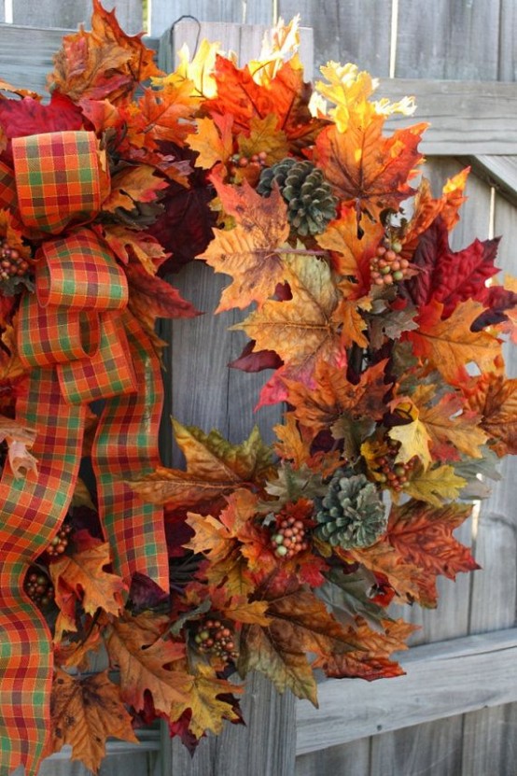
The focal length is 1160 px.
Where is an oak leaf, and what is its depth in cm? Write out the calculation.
Pixel: (205, 469)
Opposite edges: (134, 489), (269, 450)
Apparent size = sqrt((269 - 134)**2 + (489 - 450)**2) = 141 px
Real size ~ 11.8 cm
Distance from the camera = focal length * real size / apparent size = 1160 * 11.8 / 141 = 97.1 cm
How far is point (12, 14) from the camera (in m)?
1.12
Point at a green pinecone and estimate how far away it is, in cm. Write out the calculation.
Pixel: (301, 194)
Opposite edges: (274, 164), (327, 223)
Apparent size = sqrt((327 - 274)**2 + (223 - 164)**2) = 79 px
Real size ~ 6.4 cm
Distance from the camera = focal length * real size / apparent size = 1160 * 6.4 / 79 = 94.0 cm
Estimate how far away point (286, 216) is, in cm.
93.8
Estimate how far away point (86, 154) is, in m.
0.89
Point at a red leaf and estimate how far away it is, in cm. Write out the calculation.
Pixel: (451, 270)
Opposite edges: (407, 282), (493, 262)
Apparent size = sqrt((493 - 407)**2 + (282 - 262)**2) = 88 px
Real size ~ 7.2 cm
Distance from the camera = focal length * real size / apparent size = 1160 * 7.2 / 88 = 94.9 cm
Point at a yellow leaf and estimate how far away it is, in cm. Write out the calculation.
Pixel: (435, 486)
Opposite edges: (404, 488), (466, 483)
Apparent size = sqrt((466 - 404)**2 + (488 - 483)**2) = 62 px
Real size ~ 5.2 cm
Distance from the camera = focal length * real size / apparent size = 1160 * 5.2 / 62 = 97.3 cm
